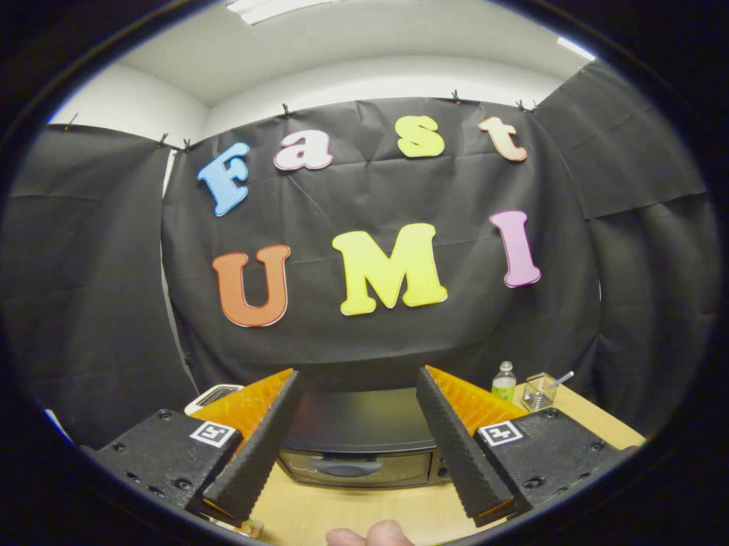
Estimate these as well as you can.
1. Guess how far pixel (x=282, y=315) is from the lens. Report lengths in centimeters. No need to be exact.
76
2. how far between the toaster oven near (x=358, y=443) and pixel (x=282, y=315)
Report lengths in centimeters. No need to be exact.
56
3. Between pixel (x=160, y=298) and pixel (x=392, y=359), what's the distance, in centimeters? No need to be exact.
93
